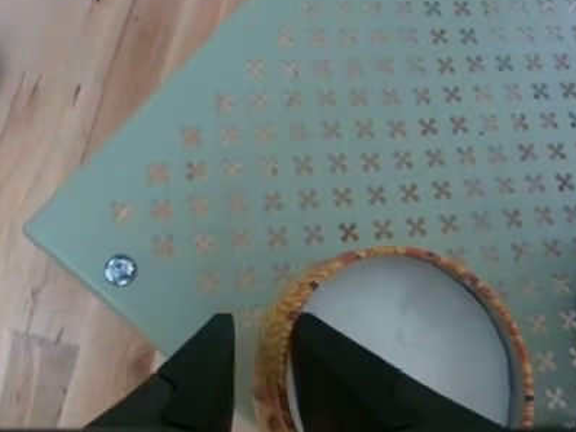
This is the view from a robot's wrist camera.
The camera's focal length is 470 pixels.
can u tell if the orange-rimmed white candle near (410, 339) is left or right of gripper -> right
